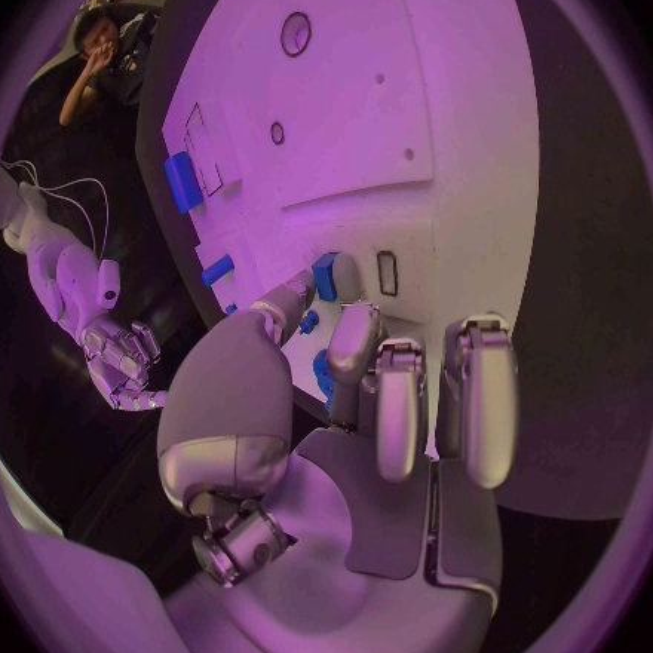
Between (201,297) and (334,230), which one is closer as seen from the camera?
(334,230)

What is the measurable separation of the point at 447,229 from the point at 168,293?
49.34 inches

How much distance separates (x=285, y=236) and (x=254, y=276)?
81mm

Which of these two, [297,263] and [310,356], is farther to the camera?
[310,356]

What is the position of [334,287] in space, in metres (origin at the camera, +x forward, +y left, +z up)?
(0.128, -0.005, 0.020)

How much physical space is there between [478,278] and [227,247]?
0.236 meters

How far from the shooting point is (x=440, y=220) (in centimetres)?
8.8

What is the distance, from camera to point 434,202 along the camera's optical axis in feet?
0.280

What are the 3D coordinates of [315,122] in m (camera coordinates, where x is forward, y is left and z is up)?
(0.089, 0.006, 0.091)

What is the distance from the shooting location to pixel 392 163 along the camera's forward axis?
82mm

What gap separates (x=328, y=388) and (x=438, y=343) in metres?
0.122

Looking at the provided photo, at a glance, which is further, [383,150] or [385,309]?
[385,309]

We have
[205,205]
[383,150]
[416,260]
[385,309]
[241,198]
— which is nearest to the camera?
[383,150]

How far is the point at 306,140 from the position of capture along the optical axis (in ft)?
0.322

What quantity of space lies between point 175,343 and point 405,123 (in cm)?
133.3

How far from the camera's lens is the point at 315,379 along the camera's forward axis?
10.75 inches

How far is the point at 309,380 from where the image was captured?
287 millimetres

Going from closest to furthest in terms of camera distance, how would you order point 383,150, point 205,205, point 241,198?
1. point 383,150
2. point 241,198
3. point 205,205

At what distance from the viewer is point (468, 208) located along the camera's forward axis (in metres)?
0.076

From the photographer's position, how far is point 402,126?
7.0cm

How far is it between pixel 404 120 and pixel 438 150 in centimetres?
1.9

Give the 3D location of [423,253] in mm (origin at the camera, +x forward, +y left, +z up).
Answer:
(98, -52, 31)

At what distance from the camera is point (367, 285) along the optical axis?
5.09 inches
